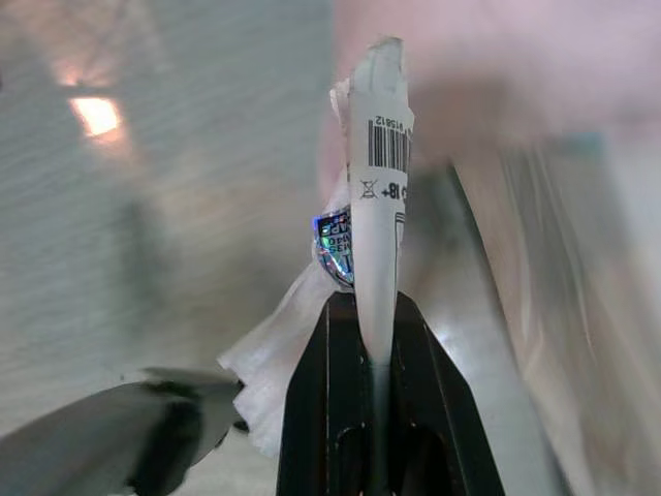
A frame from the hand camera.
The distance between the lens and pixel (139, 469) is 314 mm.
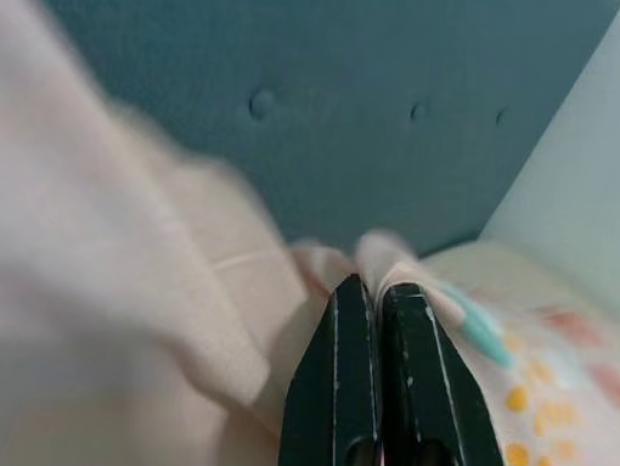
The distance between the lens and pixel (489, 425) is 69 mm.
